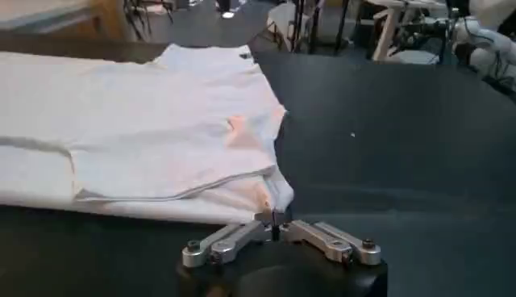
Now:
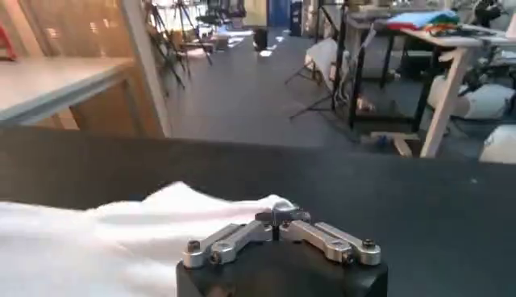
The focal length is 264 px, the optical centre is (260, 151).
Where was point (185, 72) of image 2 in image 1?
[144, 27]
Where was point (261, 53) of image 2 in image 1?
[224, 15]
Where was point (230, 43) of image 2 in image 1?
[191, 3]
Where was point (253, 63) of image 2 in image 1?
[216, 23]
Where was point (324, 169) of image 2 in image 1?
[268, 57]
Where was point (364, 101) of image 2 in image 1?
hidden
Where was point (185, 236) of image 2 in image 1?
[185, 66]
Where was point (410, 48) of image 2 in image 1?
[363, 17]
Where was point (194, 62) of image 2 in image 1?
[154, 18]
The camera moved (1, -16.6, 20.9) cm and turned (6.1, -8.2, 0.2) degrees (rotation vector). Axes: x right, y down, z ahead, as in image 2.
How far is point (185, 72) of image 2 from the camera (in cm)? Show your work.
Same point in image 1: (144, 27)
Lens distortion: small
Without the rotation = (144, 27) rotated by (-6.1, 8.2, -0.2) degrees = (190, 65)
Shift in y = 65 − 72 = -7 px, too small to triangulate
Depth ≈ 375.9 cm
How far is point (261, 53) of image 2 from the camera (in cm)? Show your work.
Same point in image 1: (224, 15)
Lens distortion: small
Without the rotation = (224, 15) rotated by (-6.1, 8.2, -0.2) degrees = (262, 50)
Shift in y = 50 − 53 = -3 px, too small to triangulate
Depth ≈ 468.1 cm
